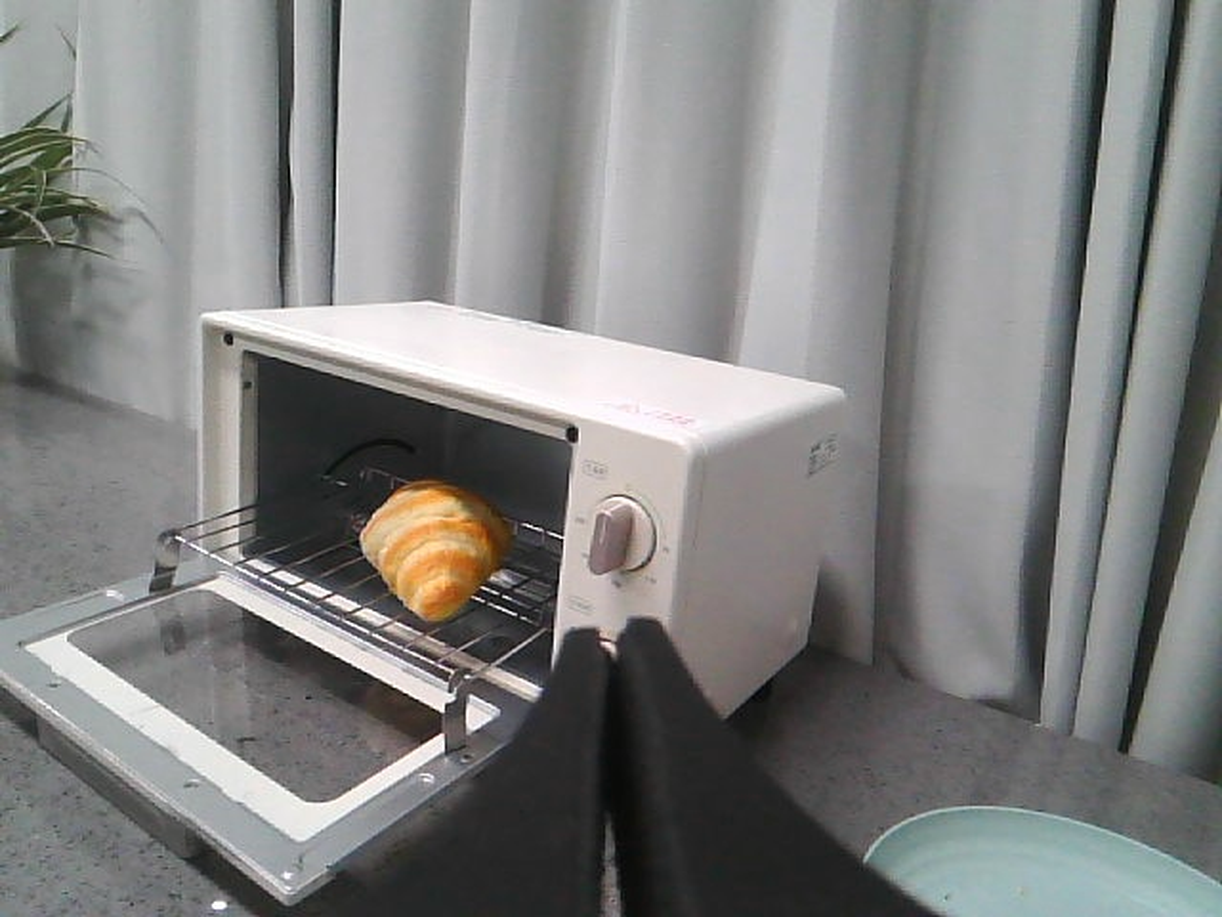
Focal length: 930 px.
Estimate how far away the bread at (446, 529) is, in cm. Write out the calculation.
Real span ≈ 7.3 cm
Opposite edges: (389, 588), (479, 497)
Span in pixels = √((479 − 389)² + (588 − 497)²) = 128 px
Depth = focal length × real span ÷ span in pixels = 930 × 7.3 ÷ 128 = 53.0 cm
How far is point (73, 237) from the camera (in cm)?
105.7
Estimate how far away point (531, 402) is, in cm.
45.9
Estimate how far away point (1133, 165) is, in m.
0.558
